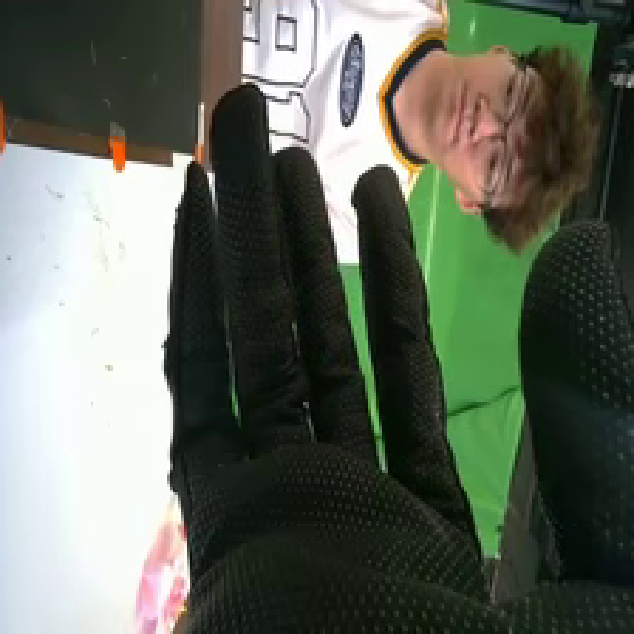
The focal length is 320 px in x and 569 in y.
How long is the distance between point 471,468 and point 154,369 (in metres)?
1.303

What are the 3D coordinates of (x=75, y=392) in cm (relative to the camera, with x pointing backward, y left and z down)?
(-20.0, 15.5, 2.8)

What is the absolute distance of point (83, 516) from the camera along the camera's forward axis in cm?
21.7

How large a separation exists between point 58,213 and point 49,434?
0.073 m

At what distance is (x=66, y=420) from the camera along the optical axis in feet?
0.642

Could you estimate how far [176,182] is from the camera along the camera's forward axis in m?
0.289

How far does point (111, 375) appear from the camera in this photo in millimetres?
230

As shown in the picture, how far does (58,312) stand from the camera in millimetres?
182

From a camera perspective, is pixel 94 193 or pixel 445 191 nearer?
pixel 94 193

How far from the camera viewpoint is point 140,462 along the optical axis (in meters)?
0.272

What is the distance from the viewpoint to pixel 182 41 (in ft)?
0.919

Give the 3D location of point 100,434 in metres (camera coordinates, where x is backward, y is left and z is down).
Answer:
(-0.225, 0.156, 0.048)

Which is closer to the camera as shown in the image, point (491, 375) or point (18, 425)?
point (18, 425)

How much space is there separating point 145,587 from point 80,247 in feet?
0.626

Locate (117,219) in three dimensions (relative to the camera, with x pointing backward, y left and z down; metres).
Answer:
(-0.221, 0.141, -0.037)

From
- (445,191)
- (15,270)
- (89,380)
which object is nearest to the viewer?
(15,270)

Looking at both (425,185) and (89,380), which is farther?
(425,185)

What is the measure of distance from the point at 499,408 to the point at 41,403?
4.591 feet

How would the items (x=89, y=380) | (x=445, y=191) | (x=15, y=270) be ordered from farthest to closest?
(x=445, y=191)
(x=89, y=380)
(x=15, y=270)

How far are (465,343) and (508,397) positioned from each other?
221mm

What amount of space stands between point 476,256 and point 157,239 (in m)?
1.179

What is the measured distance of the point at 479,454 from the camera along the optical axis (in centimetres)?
128.2

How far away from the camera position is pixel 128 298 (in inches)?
9.45
